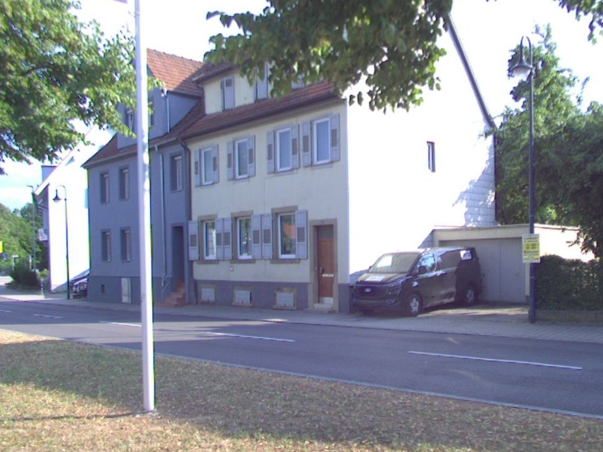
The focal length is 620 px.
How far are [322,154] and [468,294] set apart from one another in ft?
21.8

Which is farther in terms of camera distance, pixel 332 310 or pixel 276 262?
pixel 276 262

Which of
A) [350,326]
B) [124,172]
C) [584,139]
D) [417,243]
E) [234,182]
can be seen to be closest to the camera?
[584,139]

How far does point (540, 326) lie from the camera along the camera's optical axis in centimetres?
1446

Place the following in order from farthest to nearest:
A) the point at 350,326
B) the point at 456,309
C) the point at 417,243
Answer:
1. the point at 417,243
2. the point at 456,309
3. the point at 350,326

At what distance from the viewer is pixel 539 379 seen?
7.86 m

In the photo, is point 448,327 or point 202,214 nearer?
point 448,327

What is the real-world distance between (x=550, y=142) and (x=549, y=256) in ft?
10.7

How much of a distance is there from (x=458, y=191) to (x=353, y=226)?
596 cm

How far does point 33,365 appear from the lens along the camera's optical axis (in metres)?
9.22

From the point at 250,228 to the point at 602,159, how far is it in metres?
14.2

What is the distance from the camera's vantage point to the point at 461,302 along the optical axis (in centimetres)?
1997

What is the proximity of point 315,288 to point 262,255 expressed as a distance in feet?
9.47

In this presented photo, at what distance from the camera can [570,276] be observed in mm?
14512

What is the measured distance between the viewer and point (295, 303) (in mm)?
21451

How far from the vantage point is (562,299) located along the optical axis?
1467 cm

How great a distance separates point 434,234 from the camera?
2248 cm

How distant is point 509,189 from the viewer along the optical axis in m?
25.7

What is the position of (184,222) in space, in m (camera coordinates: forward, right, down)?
(26.74, -4.97, -0.12)

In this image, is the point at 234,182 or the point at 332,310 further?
the point at 234,182

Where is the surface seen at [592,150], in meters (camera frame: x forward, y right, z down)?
(14.73, 7.04, -1.78)

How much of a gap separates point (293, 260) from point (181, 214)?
24.5ft

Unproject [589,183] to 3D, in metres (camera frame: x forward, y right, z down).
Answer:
(13.97, 6.63, -0.96)
